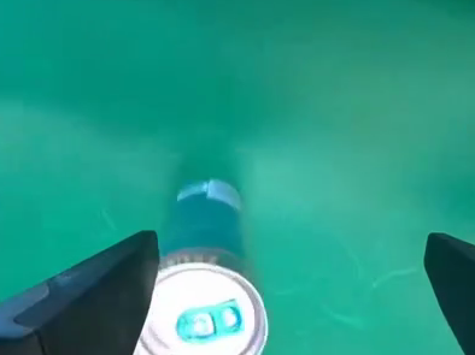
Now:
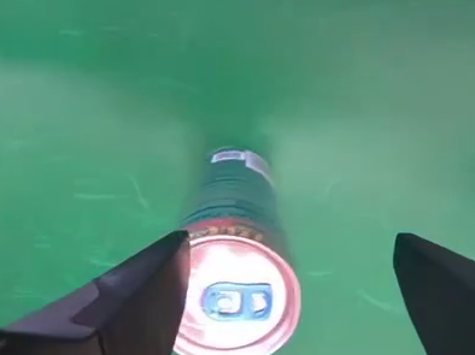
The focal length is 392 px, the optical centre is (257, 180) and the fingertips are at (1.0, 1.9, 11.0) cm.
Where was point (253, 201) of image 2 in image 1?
[220, 228]
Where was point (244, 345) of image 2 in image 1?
out of view
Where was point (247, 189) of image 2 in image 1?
[214, 217]
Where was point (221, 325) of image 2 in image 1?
[196, 348]
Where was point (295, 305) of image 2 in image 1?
[263, 325]
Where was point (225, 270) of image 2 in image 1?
[197, 297]
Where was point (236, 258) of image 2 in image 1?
[207, 284]
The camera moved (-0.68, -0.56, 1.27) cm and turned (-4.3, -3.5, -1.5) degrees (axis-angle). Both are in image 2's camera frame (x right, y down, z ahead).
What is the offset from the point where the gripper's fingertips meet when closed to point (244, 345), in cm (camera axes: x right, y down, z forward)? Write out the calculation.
Same point in image 1: out of view, so can't triangulate
Depth by eye ≈ 14.5 cm
Right of the camera = (x − centre x) × depth / focal length = (244 − 257) × 14.5 / 392 = -0.5 cm
Down from the camera = (y − centre y) × depth / focal length = (345 − 180) × 14.5 / 392 = 6.1 cm
From the fingertips = (right, down, depth) − fingertips = (-0.5, 6.1, 14.5) − (1.0, 1.9, 11.0) = (-1.5, 4.2, 3.5) cm
Is that point where the fingertips would close? no
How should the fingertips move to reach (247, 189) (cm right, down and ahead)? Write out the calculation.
Same point in image 1: (214, 217)
Lens distortion: small
Without the rotation = (214, 217) rotated by (4.3, 3.5, 1.5) degrees = (238, 187)
Disparity in x = 238 − 247 = -9 px, too small to triangulate
Depth by eye ≈ 18.6 cm
Right of the camera = (x − centre x) × depth / focal length = (247 − 257) × 18.6 / 392 = -0.5 cm
Down from the camera = (y − centre y) × depth / focal length = (189 − 180) × 18.6 / 392 = 0.4 cm
From the fingertips = (right, down, depth) − fingertips = (-0.5, 0.4, 18.6) − (1.0, 1.9, 11.0) = (-1.5, -1.5, 7.6) cm
Is that point where the fingertips would close? no
